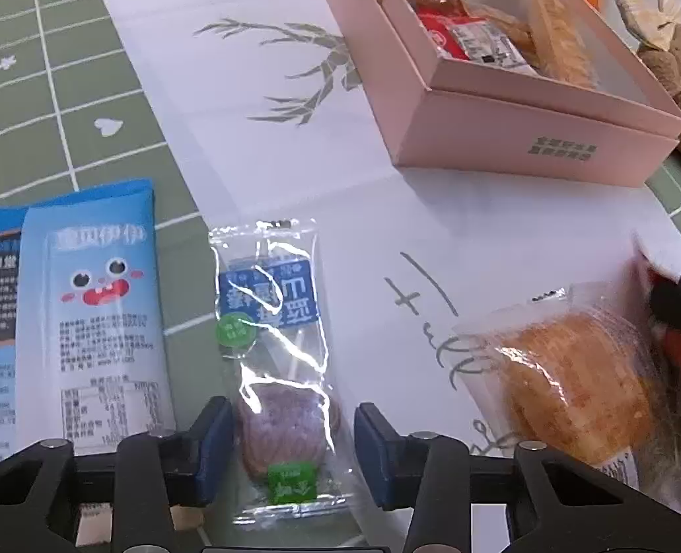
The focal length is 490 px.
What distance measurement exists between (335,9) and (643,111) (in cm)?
21.6

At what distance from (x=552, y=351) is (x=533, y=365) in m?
0.010

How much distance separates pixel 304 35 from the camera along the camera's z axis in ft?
0.987

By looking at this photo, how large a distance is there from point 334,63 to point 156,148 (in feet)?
0.422

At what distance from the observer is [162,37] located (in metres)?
0.273

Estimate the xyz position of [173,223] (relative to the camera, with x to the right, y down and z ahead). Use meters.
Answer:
(-0.071, -0.023, 0.203)

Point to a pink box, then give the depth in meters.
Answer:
(501, 77), 0.208 meters

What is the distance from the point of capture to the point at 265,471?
14.1 cm

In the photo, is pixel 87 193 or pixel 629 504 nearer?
pixel 629 504

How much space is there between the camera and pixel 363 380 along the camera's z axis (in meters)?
0.185

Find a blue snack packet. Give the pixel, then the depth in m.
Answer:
[59,322], 0.151 m

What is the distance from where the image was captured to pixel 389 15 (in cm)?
23.7

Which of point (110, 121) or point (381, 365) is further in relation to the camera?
point (110, 121)

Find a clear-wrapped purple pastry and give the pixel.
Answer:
(283, 427)

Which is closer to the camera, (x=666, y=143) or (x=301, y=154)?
(x=301, y=154)

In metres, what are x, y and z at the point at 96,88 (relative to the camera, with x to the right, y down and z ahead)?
(-0.133, -0.107, 0.238)

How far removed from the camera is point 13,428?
0.126m

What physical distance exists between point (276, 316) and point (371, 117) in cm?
14.8

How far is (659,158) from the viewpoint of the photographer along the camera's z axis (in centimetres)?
27.8

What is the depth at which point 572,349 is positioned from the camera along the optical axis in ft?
0.584
